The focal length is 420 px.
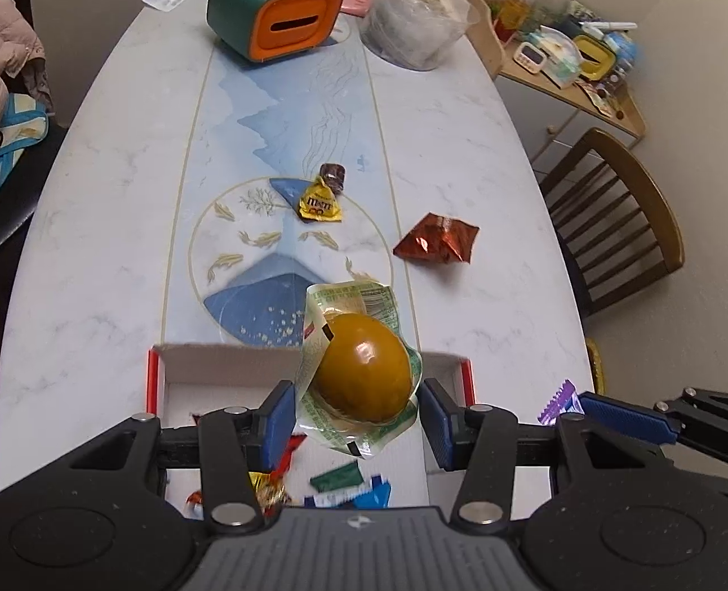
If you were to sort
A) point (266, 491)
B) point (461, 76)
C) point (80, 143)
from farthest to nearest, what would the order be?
point (461, 76) → point (80, 143) → point (266, 491)

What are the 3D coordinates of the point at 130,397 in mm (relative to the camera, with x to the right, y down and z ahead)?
(-231, 102, 365)

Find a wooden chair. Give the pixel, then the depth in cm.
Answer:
(615,218), 104.8 cm

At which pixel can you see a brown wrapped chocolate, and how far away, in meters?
[334, 173], 0.540 meters

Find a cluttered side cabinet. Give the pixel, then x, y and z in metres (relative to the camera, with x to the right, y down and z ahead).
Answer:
(564, 55), at (0.526, -0.622, 0.878)

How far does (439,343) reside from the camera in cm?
51.3

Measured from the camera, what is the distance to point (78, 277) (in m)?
0.390

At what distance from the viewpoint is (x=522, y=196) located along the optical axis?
27.47 inches

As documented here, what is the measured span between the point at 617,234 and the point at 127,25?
60.78 inches

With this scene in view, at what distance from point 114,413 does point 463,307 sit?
43.7cm

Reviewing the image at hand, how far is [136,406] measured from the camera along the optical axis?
0.363m

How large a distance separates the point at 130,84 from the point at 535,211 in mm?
709

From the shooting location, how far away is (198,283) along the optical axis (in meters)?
0.441

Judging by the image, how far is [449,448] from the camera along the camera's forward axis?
105 millimetres

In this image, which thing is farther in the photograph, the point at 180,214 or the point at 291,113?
the point at 291,113

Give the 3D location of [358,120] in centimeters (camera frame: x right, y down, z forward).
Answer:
(-0.8, -28.3, 64.1)

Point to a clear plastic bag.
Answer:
[412, 26]

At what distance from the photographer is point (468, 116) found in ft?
2.471

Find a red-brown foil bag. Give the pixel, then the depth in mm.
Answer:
[438,241], 511 mm

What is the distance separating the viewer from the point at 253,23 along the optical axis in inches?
20.62

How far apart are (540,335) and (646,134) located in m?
0.972

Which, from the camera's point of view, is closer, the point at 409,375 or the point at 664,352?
the point at 409,375
